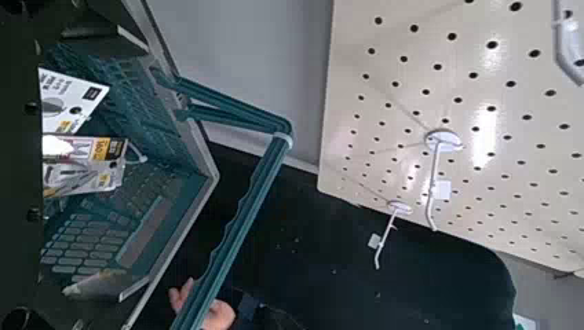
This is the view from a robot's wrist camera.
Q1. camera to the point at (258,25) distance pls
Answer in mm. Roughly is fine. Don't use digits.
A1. Three hundred thirty-five millimetres.

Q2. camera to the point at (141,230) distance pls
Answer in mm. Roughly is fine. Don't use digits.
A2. Three hundred forty-five millimetres.

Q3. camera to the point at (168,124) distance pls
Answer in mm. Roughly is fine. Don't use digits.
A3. Three hundred six millimetres.

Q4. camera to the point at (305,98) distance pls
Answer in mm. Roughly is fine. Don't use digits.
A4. Four hundred five millimetres.

